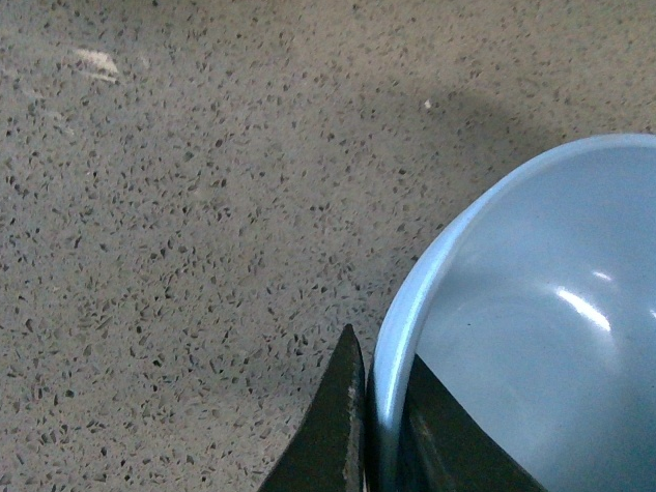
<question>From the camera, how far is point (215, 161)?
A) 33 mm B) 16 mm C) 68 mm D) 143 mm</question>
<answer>D</answer>
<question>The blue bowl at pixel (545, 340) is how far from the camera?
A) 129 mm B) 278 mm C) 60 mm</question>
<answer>A</answer>
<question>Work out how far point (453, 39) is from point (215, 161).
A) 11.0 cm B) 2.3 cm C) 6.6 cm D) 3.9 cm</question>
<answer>A</answer>
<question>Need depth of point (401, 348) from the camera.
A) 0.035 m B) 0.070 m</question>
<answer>B</answer>
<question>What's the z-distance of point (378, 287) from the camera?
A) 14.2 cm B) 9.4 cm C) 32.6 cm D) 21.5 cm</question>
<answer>A</answer>
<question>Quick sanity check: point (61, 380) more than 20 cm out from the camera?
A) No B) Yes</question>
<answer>A</answer>
